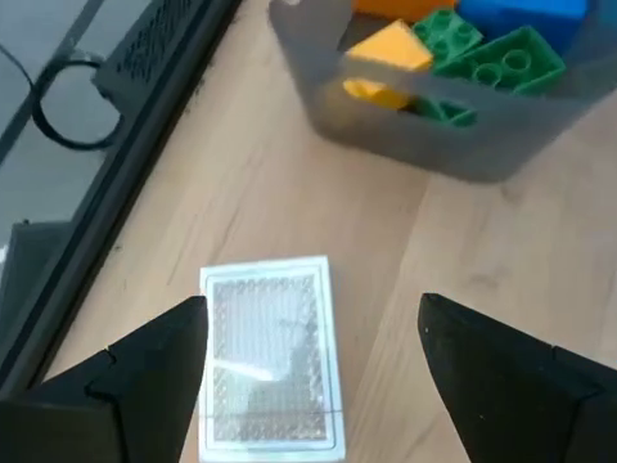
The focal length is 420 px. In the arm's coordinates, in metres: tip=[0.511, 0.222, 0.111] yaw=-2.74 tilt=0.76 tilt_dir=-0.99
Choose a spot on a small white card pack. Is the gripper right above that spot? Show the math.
Small white card pack: at (271, 354)
Where the gripper would land: (327, 350)
Gap right in the picture: about -0.025 m
Gap up in the picture: about -0.001 m
Picture right, in the arm's axes = (cos(yaw), sin(yaw)) = (cos(-2.74), sin(-2.74)) = (-0.920, -0.391)
Picture up, in the arm's axes = (-sin(yaw), cos(yaw)) = (0.391, -0.920)
Move = gap right * picture right + gap up * picture up = -0.025 * (-0.920, -0.391) + (-0.001) * (0.391, -0.920) = (0.023, 0.011) m
Goal = tip + move = (0.511, 0.222) + (0.023, 0.011) = (0.534, 0.233) m
Distance to move = sqrt(0.023^2 + 0.011^2) = 0.025 m
Lined up (within 0.02 m)? 0.025 >= 0.02, so no
